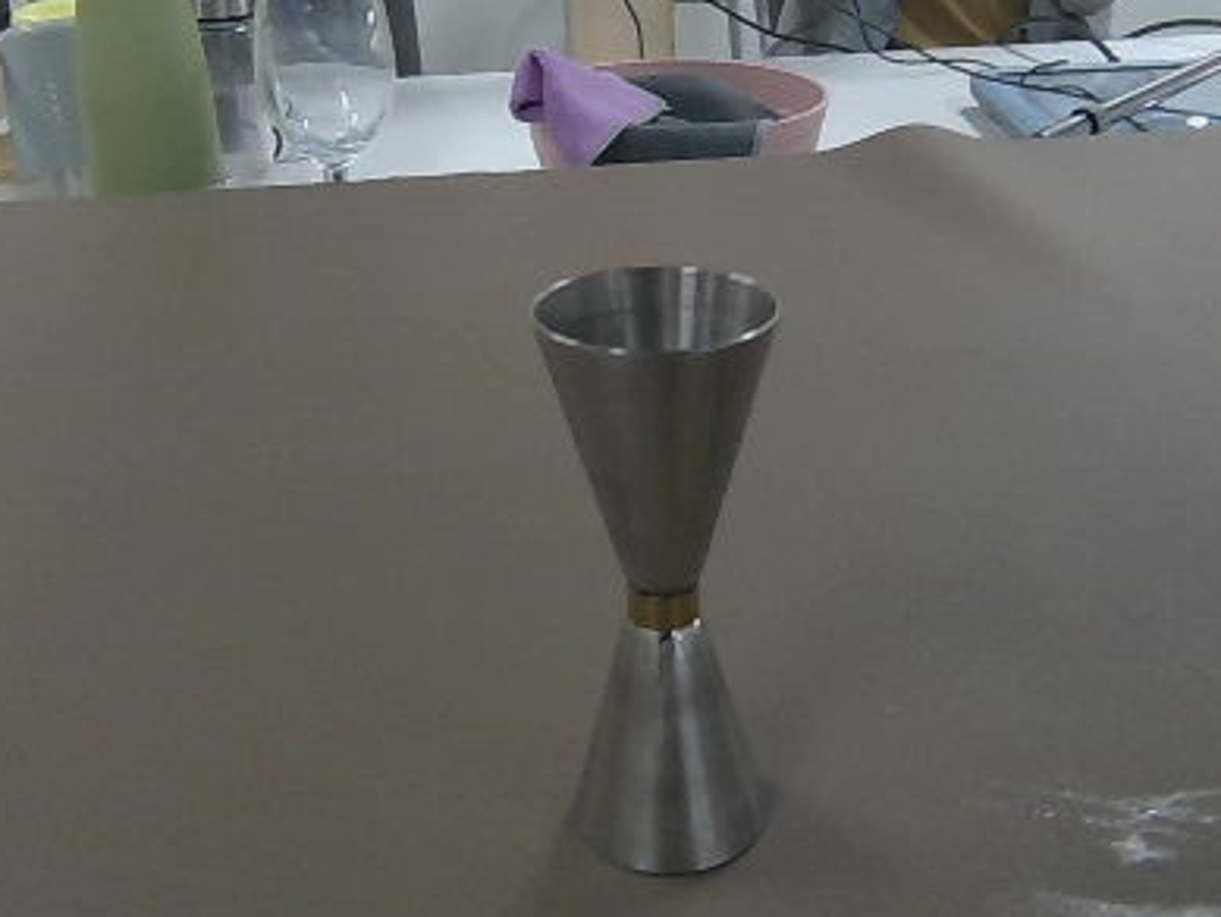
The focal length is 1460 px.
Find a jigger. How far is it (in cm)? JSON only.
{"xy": [676, 384], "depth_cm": 25.5}
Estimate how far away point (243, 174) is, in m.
0.846
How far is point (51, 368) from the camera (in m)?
0.529
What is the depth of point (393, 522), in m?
0.426
